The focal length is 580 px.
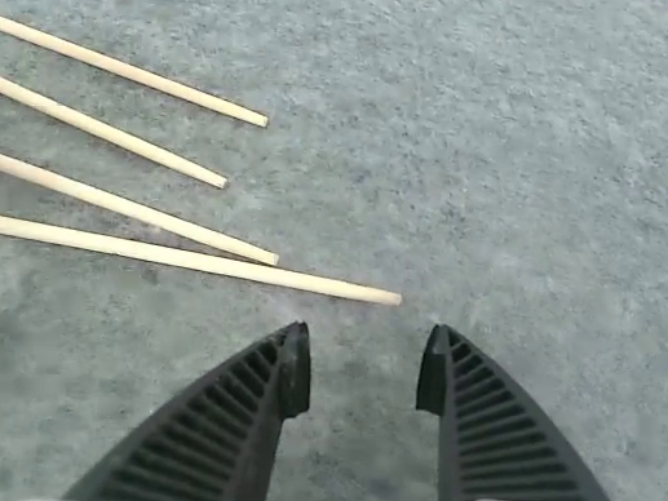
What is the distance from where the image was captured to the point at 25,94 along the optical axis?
0.223 m

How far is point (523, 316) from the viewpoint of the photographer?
0.706 feet

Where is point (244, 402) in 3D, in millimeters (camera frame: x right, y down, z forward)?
(-16, 28, 108)

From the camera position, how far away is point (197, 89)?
0.241 m

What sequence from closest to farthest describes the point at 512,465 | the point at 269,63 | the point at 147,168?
the point at 512,465 < the point at 147,168 < the point at 269,63

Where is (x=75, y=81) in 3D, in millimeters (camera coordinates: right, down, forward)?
(-101, -66, 231)

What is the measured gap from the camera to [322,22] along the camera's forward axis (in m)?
0.279

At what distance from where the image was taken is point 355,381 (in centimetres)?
19.1

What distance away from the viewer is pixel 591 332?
0.217 meters

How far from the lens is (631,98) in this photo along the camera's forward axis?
29.6cm

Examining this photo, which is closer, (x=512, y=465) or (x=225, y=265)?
(x=512, y=465)

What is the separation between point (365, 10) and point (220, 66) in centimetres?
8.7

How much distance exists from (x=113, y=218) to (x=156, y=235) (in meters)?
0.016

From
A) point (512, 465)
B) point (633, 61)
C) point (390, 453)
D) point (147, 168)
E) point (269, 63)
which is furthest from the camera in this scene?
point (633, 61)

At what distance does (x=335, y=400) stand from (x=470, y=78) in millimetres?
174

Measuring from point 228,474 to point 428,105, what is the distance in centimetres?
20.9

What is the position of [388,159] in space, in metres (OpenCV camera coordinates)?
(0.023, -0.038, 0.242)

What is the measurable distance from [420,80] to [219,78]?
0.305ft

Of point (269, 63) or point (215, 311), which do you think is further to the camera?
point (269, 63)

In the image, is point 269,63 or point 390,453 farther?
point 269,63

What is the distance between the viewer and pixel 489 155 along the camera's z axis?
0.255 metres

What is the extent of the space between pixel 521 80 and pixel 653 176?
77 millimetres

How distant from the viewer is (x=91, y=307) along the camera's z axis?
186mm
